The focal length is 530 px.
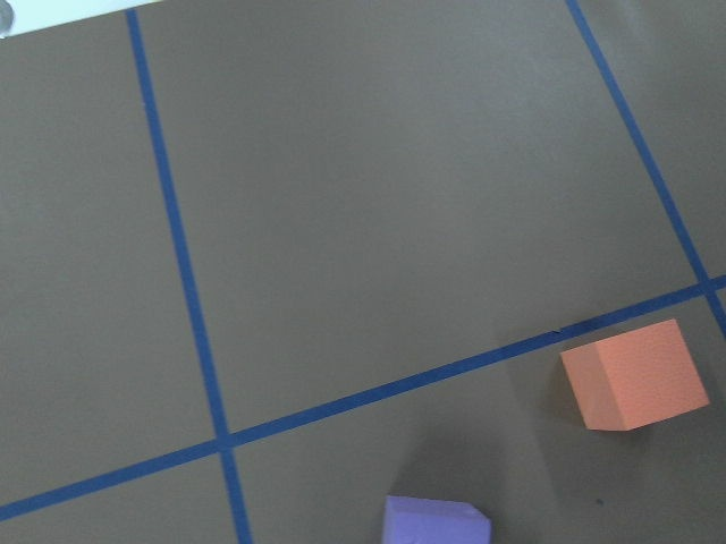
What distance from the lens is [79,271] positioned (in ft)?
1.38

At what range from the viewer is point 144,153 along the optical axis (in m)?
0.45

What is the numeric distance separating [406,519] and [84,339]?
10.83 inches

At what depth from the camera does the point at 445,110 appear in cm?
46.7

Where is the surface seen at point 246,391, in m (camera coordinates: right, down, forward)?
(-0.089, 0.089, 0.401)

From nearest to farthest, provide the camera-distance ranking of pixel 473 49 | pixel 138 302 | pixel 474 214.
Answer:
pixel 138 302 → pixel 474 214 → pixel 473 49

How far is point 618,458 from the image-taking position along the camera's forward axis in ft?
1.31

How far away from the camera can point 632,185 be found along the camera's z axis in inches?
17.92

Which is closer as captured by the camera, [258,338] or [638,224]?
[258,338]

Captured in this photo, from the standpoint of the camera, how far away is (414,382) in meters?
0.41

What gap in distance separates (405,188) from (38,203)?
0.30 metres

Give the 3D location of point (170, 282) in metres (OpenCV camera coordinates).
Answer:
(-0.153, 0.007, 0.420)

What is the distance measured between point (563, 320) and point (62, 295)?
1.307ft

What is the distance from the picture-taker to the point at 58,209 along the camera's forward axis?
1.418 feet

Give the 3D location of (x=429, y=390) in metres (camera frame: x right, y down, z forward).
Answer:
(0.051, 0.090, 0.406)

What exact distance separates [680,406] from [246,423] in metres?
0.30

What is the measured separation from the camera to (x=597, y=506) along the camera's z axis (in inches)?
15.35

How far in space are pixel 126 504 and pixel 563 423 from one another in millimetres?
329

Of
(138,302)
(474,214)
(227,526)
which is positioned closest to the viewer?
(227,526)

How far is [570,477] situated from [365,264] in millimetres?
225

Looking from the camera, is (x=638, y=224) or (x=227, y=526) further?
(x=638, y=224)

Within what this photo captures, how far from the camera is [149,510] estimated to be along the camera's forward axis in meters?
0.38

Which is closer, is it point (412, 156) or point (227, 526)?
point (227, 526)
